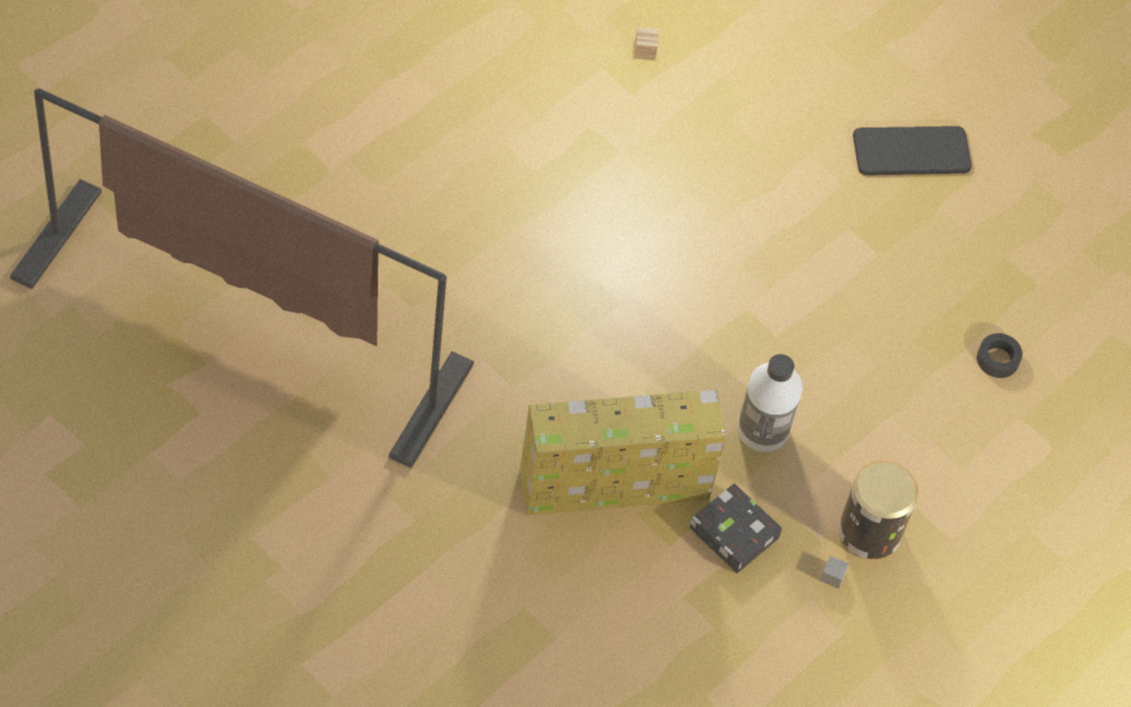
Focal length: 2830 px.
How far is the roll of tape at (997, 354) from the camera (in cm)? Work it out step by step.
Real size ≈ 5.2 cm
Edges: (979, 345), (1018, 365)
Size in pixels = √((1018 − 979)² + (365 − 345)²) = 44 px
Depth = focal length × real size / size in pixels = 2830 × 5.2 / 44 = 334.5 cm
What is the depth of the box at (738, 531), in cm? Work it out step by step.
Real size ≈ 8.1 cm
Edges: (710, 503), (760, 552)
Size in pixels = √((760 − 710)² + (552 − 503)²) = 70 px
Depth = focal length × real size / size in pixels = 2830 × 8.1 / 70 = 327.5 cm
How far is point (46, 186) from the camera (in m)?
3.32
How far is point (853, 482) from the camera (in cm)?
332.2
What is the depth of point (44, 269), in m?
3.38
